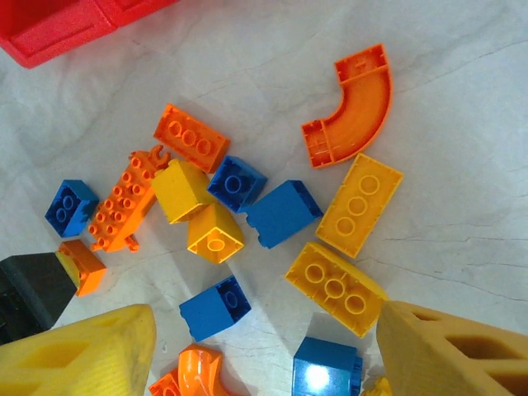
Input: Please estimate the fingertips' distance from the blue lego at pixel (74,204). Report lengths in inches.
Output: 11.0 inches
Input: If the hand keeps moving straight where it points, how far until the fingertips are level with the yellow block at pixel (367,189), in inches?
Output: 5.0 inches
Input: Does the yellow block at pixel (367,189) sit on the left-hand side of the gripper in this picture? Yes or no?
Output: no
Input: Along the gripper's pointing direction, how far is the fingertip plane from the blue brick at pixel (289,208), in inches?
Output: 4.8 inches
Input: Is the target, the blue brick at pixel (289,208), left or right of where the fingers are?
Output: right
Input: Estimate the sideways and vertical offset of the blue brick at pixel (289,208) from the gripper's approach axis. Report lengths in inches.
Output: right by 0.7 inches, down by 1.1 inches
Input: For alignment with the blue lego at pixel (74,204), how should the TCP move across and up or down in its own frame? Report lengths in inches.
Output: left by 7.0 inches, down by 2.6 inches
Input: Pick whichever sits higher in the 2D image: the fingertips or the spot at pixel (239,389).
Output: the fingertips
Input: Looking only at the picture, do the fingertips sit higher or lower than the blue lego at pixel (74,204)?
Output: lower
